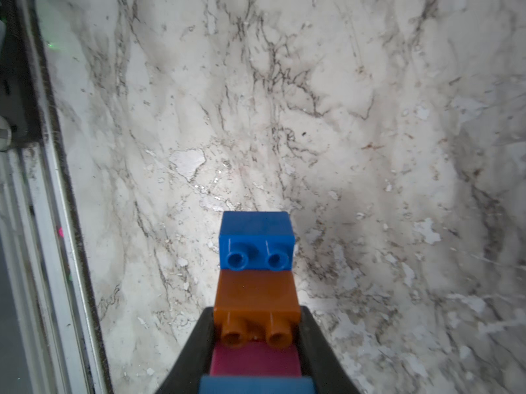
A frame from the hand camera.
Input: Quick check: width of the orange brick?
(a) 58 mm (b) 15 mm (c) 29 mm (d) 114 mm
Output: (c) 29 mm
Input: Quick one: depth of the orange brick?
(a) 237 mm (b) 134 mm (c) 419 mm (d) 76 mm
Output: (d) 76 mm
